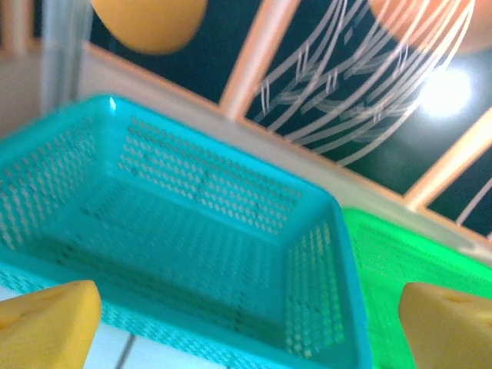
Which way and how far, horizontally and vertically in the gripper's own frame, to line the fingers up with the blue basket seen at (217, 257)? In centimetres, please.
4 cm to the left, 19 cm down
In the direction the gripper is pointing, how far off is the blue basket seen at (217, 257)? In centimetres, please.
24 cm
